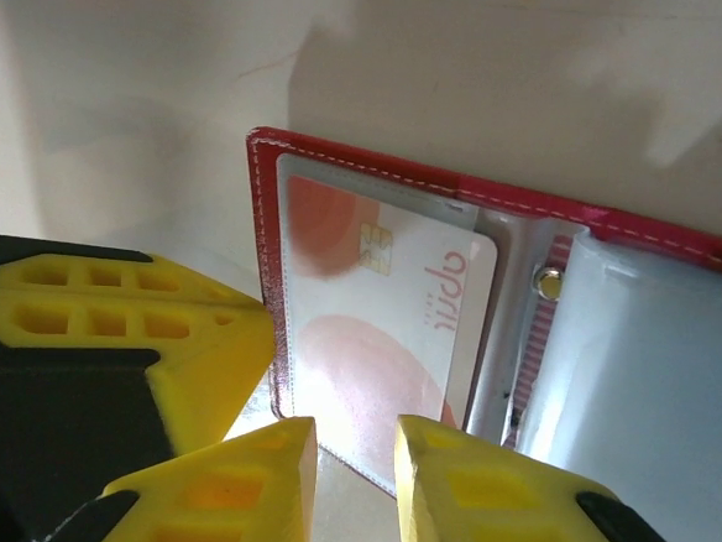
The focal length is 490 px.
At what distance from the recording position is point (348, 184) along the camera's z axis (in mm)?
108

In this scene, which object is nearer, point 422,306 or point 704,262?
point 704,262

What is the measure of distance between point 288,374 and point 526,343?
82 mm

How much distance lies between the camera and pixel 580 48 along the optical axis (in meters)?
0.075

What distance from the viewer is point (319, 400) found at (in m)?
0.147

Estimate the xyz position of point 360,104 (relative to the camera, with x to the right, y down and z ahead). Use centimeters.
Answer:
(0.0, -3.6, 10.5)

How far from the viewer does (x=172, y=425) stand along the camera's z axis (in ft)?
0.328

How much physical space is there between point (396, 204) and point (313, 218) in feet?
0.082

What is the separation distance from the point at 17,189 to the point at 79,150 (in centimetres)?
11.3

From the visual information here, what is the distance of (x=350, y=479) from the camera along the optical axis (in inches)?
6.55

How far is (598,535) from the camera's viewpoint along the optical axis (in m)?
0.055

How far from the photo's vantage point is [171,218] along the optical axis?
6.93 inches

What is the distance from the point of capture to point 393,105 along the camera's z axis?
10.0cm

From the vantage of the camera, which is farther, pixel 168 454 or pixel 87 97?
pixel 87 97

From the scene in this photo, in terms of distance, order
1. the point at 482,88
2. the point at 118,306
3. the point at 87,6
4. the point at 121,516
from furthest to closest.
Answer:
the point at 87,6 > the point at 118,306 > the point at 482,88 > the point at 121,516

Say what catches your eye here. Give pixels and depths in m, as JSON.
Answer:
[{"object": "loose sleeves", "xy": [649, 378], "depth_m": 0.078}]

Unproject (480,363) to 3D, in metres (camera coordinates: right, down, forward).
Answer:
(0.025, 0.019, 0.101)

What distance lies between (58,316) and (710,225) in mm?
121
